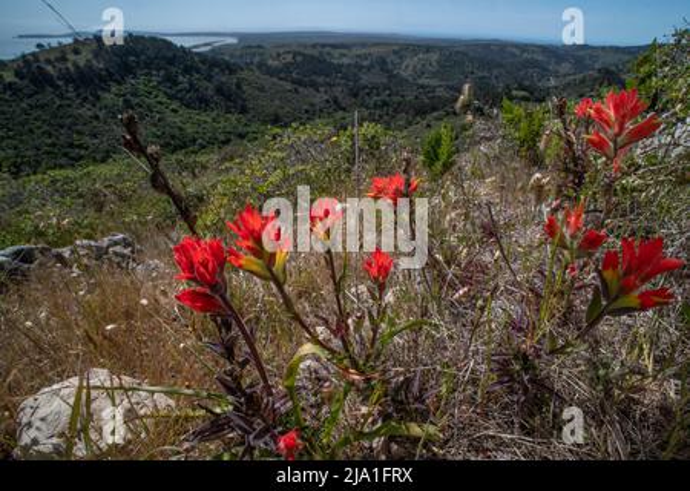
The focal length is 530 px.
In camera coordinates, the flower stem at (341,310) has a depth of 545mm.
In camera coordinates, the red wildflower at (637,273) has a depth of 471mm.
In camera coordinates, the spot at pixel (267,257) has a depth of 484mm.
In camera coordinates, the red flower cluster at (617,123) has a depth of 594mm.
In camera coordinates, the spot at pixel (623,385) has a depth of 566mm.
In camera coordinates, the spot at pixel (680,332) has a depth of 628mm.
